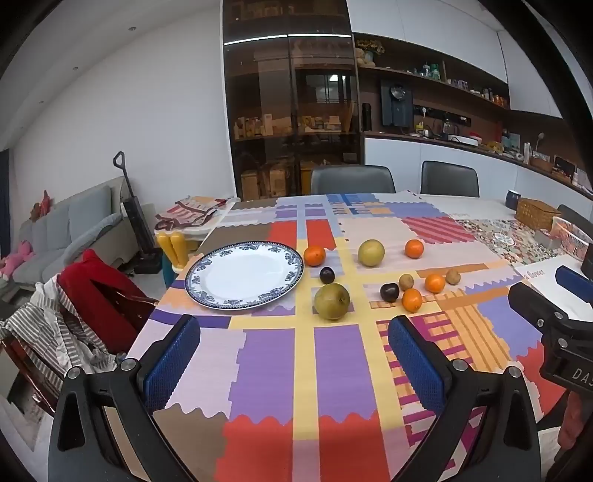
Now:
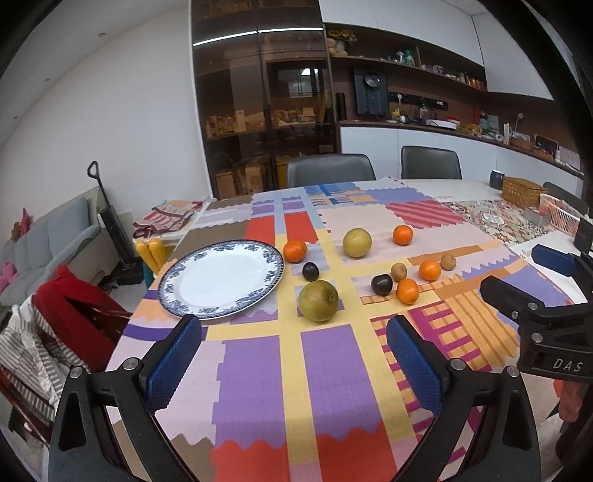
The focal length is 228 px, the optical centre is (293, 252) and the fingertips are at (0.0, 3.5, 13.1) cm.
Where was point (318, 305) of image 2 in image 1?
[331, 305]
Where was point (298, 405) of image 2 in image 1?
[306, 389]
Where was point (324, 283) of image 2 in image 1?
[339, 286]
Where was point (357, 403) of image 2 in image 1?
[357, 393]
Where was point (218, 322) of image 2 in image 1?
[241, 313]
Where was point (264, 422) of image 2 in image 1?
[274, 401]
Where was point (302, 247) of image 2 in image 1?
[321, 253]
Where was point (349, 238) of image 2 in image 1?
[364, 248]
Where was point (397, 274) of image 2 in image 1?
[404, 284]
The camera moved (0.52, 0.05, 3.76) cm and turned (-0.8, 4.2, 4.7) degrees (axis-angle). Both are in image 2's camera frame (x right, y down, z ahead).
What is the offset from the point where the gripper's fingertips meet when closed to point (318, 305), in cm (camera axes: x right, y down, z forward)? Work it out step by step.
In image 1: (331, 305)
Lens distortion: small
Corrected for the turn = (331, 305) rotated by (0.8, -4.2, -4.7) degrees = (318, 299)
Shift in y = 299 - 305 = -6 px, too small to triangulate
Estimated depth ≈ 24.5 cm
Right of the camera = (x - centre x) · depth / focal length = (318 - 293) · 24.5 / 228 = 2.7 cm
Down from the camera = (y - centre y) · depth / focal length = (305 - 252) · 24.5 / 228 = 5.7 cm
From the fingertips = (right, down, depth) - fingertips = (2.7, 5.7, 24.5) - (0.0, 3.5, 13.1) = (2.7, 2.2, 11.4) cm
If I closed now, would that point be between the fingertips? no
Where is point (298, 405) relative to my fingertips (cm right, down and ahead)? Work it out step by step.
In image 1: (306, 389)
Lens distortion: too large to triangulate
Estimated depth ≈ 17.7 cm
Right of the camera ≈ 0.5 cm
Down from the camera ≈ 14.1 cm
From the fingertips = (right, down, depth) - fingertips = (0.5, 14.1, 17.7) - (0.0, 3.5, 13.1) = (0.5, 10.6, 4.6) cm
If I closed now, would that point be between the fingertips? no
